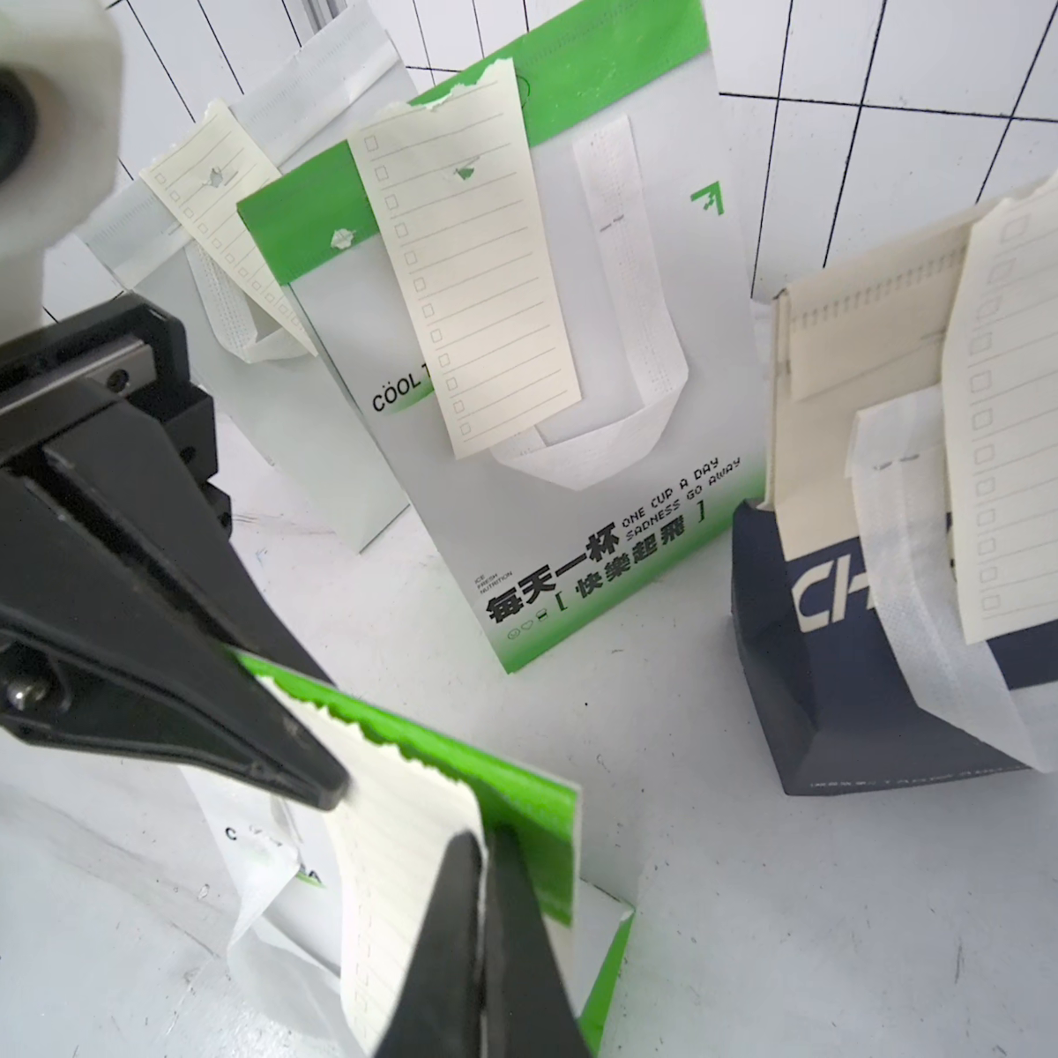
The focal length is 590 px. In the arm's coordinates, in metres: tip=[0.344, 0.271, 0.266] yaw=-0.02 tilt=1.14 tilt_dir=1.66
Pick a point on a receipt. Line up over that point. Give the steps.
Receipt: at (389, 823)
Going straight down, the gripper lands at: (594, 974)
Gap right in the picture ≈ -0.018 m
Gap up in the picture ≈ 0.008 m
Picture right, in the arm's axes = (cos(yaw), sin(yaw)) = (cos(-0.02), sin(-0.02)) = (1.000, -0.020)
Picture up, in the arm's axes = (-sin(yaw), cos(yaw)) = (0.020, 1.000)
Move = gap right × picture right + gap up × picture up = -0.018 × (1.000, -0.020) + 0.008 × (0.020, 1.000) = (-0.018, 0.008) m
Goal = tip + move = (0.344, 0.271) + (-0.018, 0.008) = (0.326, 0.279) m
Distance to move = √((-0.018)² + 0.008²) = 0.01970 m
Lined up already (within 0.02 m)? 0.01970 < 0.02, so yes
